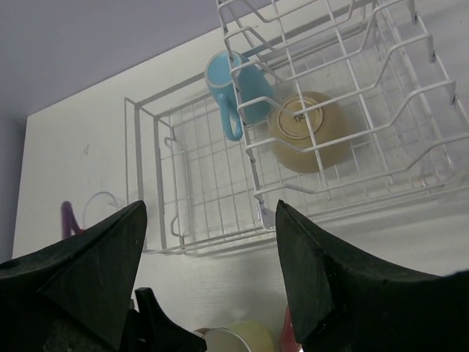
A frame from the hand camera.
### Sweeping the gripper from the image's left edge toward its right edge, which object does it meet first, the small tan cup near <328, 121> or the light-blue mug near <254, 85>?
the light-blue mug

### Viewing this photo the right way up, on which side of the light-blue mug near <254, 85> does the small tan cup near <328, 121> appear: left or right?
right

